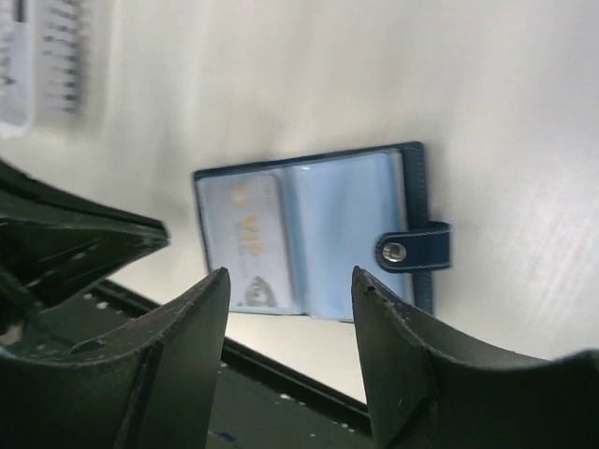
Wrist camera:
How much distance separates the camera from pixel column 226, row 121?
About 245 mm
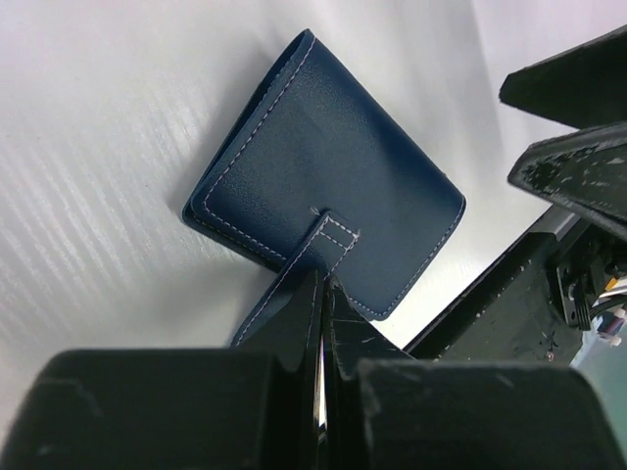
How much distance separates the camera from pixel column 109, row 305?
About 122 mm
